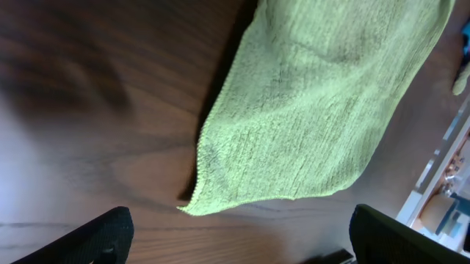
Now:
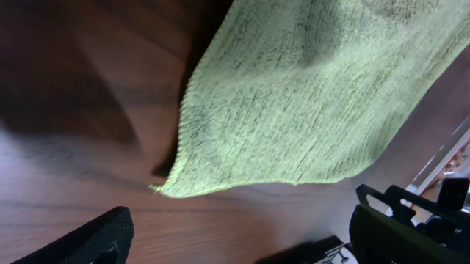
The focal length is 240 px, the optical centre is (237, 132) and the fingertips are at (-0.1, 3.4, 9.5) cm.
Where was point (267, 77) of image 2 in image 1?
[256, 118]
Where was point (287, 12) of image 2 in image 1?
[263, 75]
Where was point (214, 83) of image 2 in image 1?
[218, 128]
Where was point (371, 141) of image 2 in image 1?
[355, 155]
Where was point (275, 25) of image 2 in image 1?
[255, 85]
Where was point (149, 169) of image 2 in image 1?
[175, 194]
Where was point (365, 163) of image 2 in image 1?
[354, 175]
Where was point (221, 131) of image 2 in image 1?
[226, 161]
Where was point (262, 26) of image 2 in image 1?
[247, 88]
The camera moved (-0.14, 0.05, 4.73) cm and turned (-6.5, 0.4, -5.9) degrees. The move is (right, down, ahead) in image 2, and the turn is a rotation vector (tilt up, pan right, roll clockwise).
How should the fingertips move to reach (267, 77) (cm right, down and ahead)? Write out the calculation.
Match in image 1: (256, 118)
Lens distortion: small
Corrected for the turn = (256, 118) rotated by (6.5, -0.4, 5.9) degrees = (257, 92)
Shift in y = 92 − 77 = 15 px
Pixels from centre = 92 − 132 = -40 px
Depth = (focal length × move down − pixels from centre × move ahead) / shift = (240 × 0.05 − (-40) × 4.73) / 15 = (12 − (-189.2)) / 15 = 201.2 / 15 = 13.4 cm
Right of the camera = (x − centre x) × depth / focal length = (267 − 237) × 13.4 / 240 = 1.7 cm
Down from the camera = (y − centre y) × depth / focal length = (77 − 132) × 13.4 / 240 = -3.1 cm
From the fingertips = (right, down, depth) − fingertips = (1.7, -3.1, 13.4) − (-0.1, 3.4, 9.5) = (1.8, -6.5, 3.9) cm
Between the fingers? no
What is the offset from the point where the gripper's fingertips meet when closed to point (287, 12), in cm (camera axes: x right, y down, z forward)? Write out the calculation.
Match in image 1: (263, 75)
Lens distortion: small
Corrected for the turn = (263, 75) rotated by (6.5, -0.4, 5.9) degrees = (269, 48)
Shift in y = 48 − 12 = 36 px
Pixels from centre = 48 − 132 = -84 px
Depth = (focal length × move down − pixels from centre × move ahead) / shift = (240 × 0.05 − (-84) × 4.73) / 36 = (12 − (-397.32)) / 36 = 409.32 / 36 = 11.4 cm
Right of the camera = (x − centre x) × depth / focal length = (287 − 237) × 11.4 / 240 = 2.4 cm
Down from the camera = (y − centre y) × depth / focal length = (12 − 132) × 11.4 / 240 = -5.7 cm
From the fingertips = (right, down, depth) − fingertips = (2.4, -5.7, 11.4) − (-0.1, 3.4, 9.5) = (2.5, -9.1, 1.9) cm
Between the fingers? no
